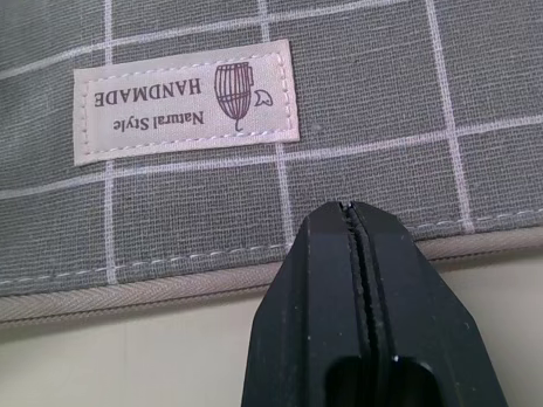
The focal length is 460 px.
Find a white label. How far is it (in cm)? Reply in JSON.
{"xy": [185, 102], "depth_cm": 11.0}
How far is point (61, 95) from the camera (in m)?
0.12
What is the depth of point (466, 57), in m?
0.10
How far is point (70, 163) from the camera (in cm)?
11.1
